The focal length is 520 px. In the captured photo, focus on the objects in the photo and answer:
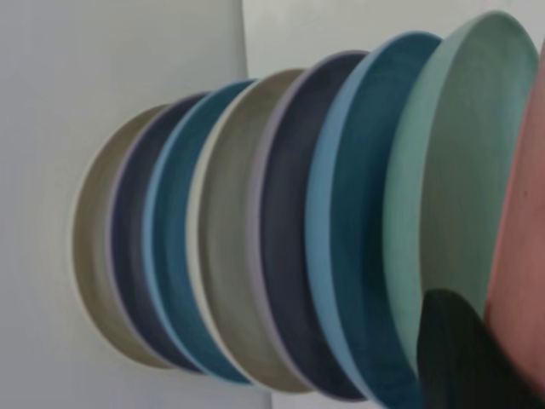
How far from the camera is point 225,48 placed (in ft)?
1.504

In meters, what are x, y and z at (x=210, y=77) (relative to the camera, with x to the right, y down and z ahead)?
(-0.057, -0.113, 0.444)

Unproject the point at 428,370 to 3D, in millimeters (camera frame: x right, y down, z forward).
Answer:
(34, 36, 118)

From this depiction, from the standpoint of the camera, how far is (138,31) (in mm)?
394

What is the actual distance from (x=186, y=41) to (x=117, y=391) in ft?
0.901

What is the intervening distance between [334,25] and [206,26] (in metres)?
0.108

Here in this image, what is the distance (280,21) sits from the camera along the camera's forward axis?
45.3cm

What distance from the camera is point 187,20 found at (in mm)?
429

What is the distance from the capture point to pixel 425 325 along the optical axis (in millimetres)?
123

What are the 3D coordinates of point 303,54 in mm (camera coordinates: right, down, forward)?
(21, -132, 443)

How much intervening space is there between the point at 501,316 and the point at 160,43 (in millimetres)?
361

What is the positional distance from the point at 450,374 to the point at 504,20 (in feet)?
0.621

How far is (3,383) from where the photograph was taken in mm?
329

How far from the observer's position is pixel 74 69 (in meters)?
0.359

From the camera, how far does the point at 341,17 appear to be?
0.419 m

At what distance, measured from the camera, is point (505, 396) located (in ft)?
0.279
